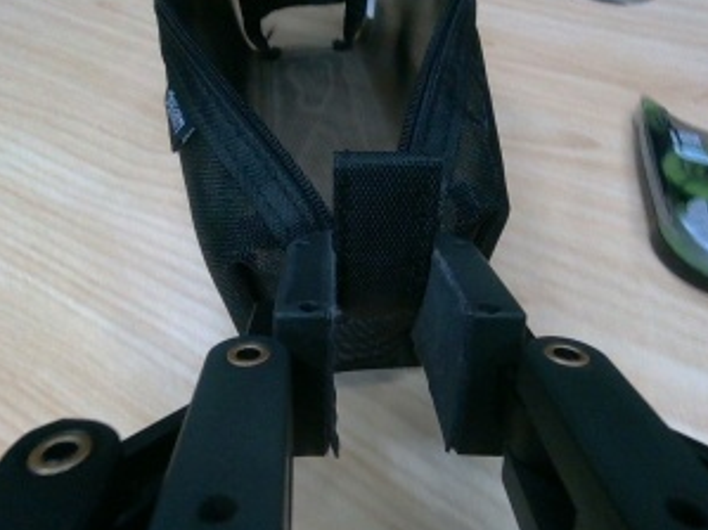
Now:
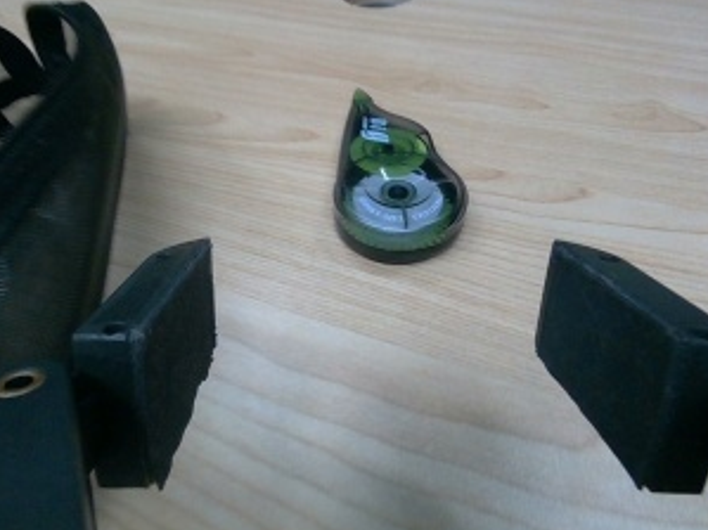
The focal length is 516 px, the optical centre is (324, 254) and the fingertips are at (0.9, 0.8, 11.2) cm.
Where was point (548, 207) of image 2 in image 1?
out of view
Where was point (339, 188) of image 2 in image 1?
[662, 208]
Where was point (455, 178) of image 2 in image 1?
out of view
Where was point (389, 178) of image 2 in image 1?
out of view
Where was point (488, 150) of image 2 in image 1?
out of view
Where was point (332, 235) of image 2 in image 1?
[650, 259]
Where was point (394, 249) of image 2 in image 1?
out of view
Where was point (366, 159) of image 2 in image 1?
[690, 181]
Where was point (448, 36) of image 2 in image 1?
out of view
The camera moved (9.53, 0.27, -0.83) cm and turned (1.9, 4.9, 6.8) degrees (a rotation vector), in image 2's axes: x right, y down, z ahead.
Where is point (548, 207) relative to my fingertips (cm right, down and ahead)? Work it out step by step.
Match in image 1: out of view, so can't triangulate
Depth ≈ 20.0 cm
Right of the camera = (x − centre x) × depth ÷ focal length = (548 − 324) × 20.0 ÷ 516 = 8.7 cm
Down from the camera = (y − centre y) × depth ÷ focal length = (207 − 254) × 20.0 ÷ 516 = -1.8 cm
Offset = (right, down, depth) − fingertips = (8.7, -1.8, 20.0) − (0.9, 0.8, 11.2) = (7.8, -2.6, 8.8) cm
If I closed now, would that point be between the fingertips? no
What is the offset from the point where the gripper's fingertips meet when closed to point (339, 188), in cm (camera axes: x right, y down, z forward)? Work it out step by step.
Match in image 1: (662, 208)
Lens distortion: small
Corrected for the turn = (662, 208) rotated by (-1.9, -4.9, -6.8) degrees = (595, 192)
Disparity in x = 595 − 339 = 256 px
Pixels from centre = 595 − 324 = 271 px
Depth = (focal length × move right − pixels from centre × move ahead) ÷ disparity = (516 × 9.53 − 271 × (-0.83)) ÷ 256 = (4917.48 − (-224.93)) ÷ 256 = 5142.41 ÷ 256 = 20.1 cm
Right of the camera = (x − centre x) × depth ÷ focal length = (339 − 324) × 20.1 ÷ 516 = 0.6 cm
Down from the camera = (y − centre y) × depth ÷ focal length = (188 − 254) × 20.1 ÷ 516 = -2.6 cm
Offset = (right, down, depth) − fingertips = (0.6, -2.6, 20.1) − (0.9, 0.8, 11.2) = (-0.3, -3.4, 8.9) cm
If I closed now, would that point be between the fingertips? no
